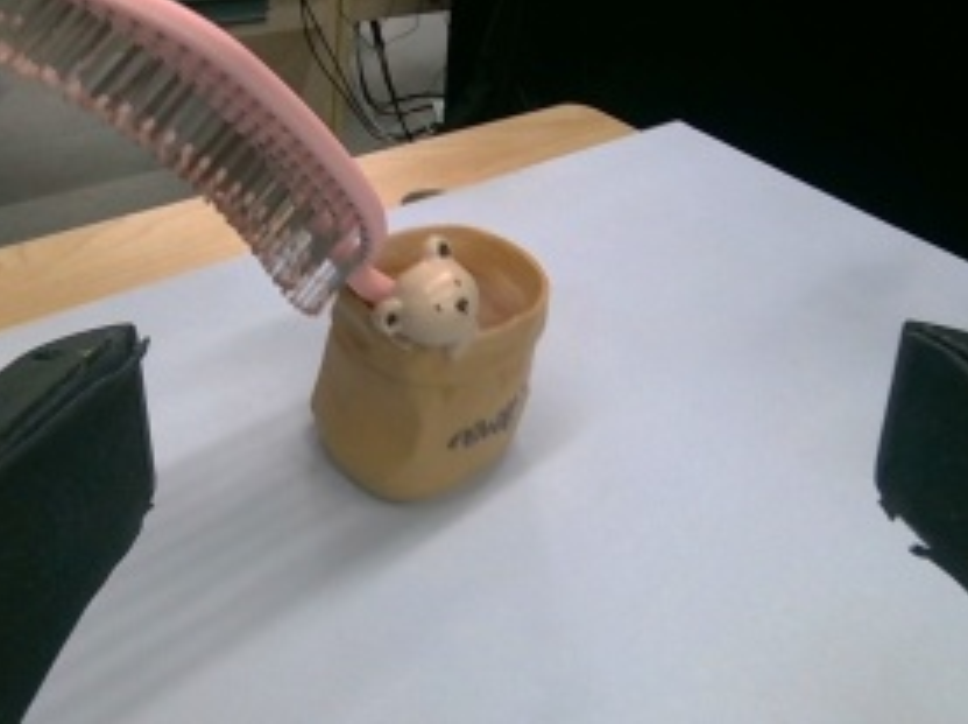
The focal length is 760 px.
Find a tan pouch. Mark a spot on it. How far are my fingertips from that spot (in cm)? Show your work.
Where the fingertips would meet: pixel (503, 348), depth ~ 11.2 cm
Tan pouch: pixel (435, 386), depth ~ 25.1 cm
Ahead = object depth - fingertip depth = 25.1 - 11.2 = 13.9 cm
Right of the fingertips ~ -0.9 cm
Down from the fingertips ~ 2.1 cm
Total distance = sqrt(ahead**2 + right**2 + down**2) = sqrt(13.9**2 + (-0.9)**2 + 2.1**2) = 14.1 cm
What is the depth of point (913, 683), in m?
0.25
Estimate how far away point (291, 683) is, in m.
0.23
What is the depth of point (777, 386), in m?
0.37
